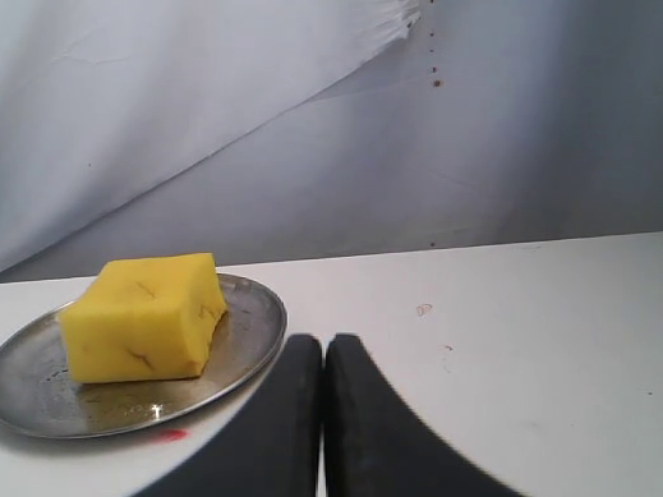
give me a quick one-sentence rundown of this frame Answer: A yellow block sits on a round metal dish at the left of a white table, with dark gripper fingers at the bottom and a pale grey sheet behind.
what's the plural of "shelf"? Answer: Shelves
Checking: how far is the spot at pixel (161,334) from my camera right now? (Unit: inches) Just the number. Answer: 20.1
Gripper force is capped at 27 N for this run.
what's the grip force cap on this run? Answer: 27 N
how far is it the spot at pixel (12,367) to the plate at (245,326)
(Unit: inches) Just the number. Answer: 8.2
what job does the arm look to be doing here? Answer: It looks like a pick-and-place task involving a block and a round dish, though the gripper isn't holding anything yet.
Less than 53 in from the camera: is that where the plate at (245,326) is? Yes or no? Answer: yes
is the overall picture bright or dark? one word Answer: Bright
